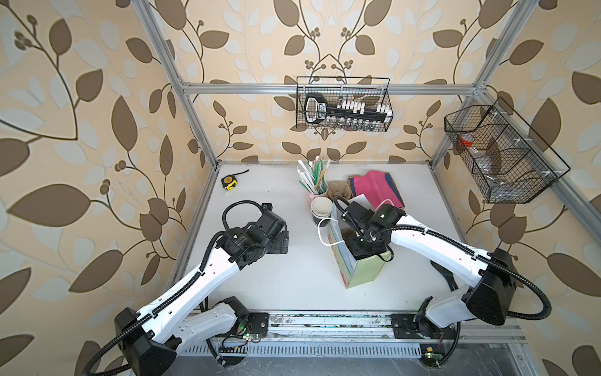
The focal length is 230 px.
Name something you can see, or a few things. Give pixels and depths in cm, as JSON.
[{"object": "yellow black tape measure", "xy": [229, 182], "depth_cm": 111.0}, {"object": "aluminium base rail", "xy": [297, 334], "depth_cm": 74.3}, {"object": "side black wire basket", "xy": [491, 146], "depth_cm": 82.5}]
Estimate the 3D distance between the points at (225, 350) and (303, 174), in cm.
63.9
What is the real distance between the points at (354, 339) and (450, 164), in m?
0.91
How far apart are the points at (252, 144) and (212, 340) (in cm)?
83.1
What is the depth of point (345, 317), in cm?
78.2
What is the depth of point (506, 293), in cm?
44.5
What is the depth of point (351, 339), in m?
0.73
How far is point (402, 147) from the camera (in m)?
1.18
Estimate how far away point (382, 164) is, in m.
1.24
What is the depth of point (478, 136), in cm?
88.9
